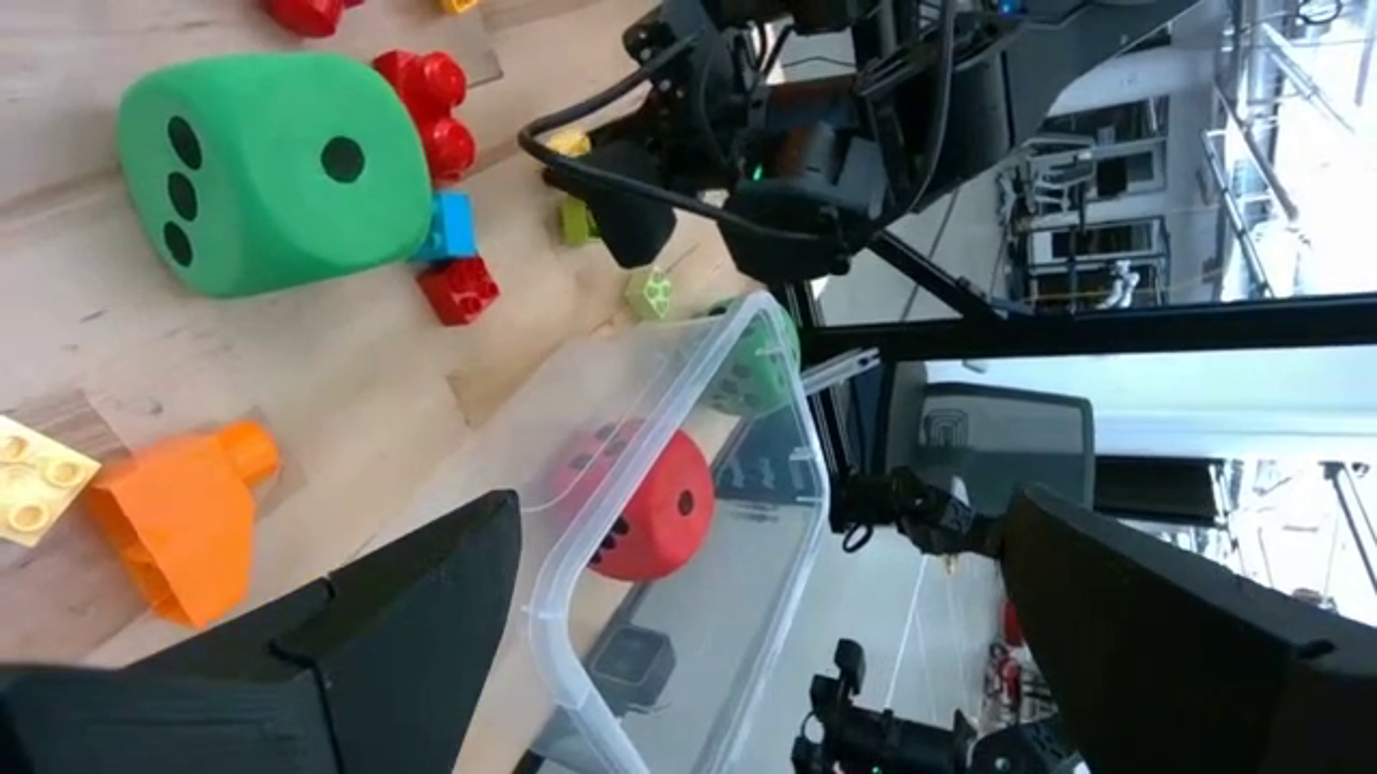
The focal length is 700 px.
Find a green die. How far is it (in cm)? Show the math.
Location: (270, 142)
Endpoints: (249, 53), (300, 282)
Size in the image = √((300 - 249)² + (282 - 53)²) = 235 px
Actual size ≈ 7.7 cm
Distance from the camera = focal length · actual size / size in the image = 700 · 7.7 / 235 = 22.9 cm
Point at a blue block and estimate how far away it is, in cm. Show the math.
Location: (452, 244)
Endpoints: (445, 192), (445, 259)
Size in the image = 259 - 192 = 67 px
Actual size ≈ 3.4 cm
Distance from the camera = focal length · actual size / size in the image = 700 · 3.4 / 67 = 35.5 cm
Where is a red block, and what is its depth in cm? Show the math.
Location: (461, 291)
Endpoints: (446, 262), (475, 320)
Size in the image = √((475 - 446)² + (320 - 262)²) = 65 px
Actual size ≈ 3.4 cm
Distance from the camera = focal length · actual size / size in the image = 700 · 3.4 / 65 = 36.6 cm
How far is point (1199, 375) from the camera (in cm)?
333.4
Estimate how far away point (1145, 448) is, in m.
3.717
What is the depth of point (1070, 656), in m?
0.087
